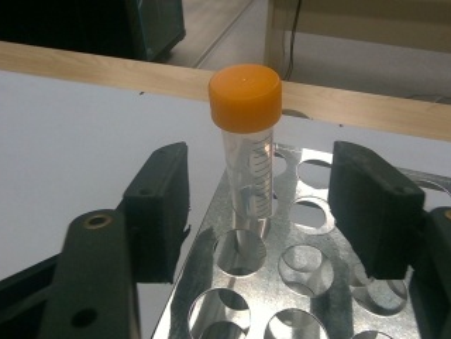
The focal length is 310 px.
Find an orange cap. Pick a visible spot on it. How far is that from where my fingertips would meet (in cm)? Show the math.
Where the fingertips would meet: at (262, 187), depth ≈ 11.2 cm
Orange cap: at (245, 85), depth ≈ 8.6 cm
Forward = object depth - fingertip depth = 8.6 - 11.2 = -2.6 cm
Right of the fingertips ≈ -0.7 cm
Down from the fingertips ≈ -3.0 cm
Distance = √(forward² + right² + down²) = √((-2.6)² + (-0.7)² + (-3.0)²) = 4.0 cm
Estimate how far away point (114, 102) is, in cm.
30.5
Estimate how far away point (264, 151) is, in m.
0.094
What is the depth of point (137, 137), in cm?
26.7
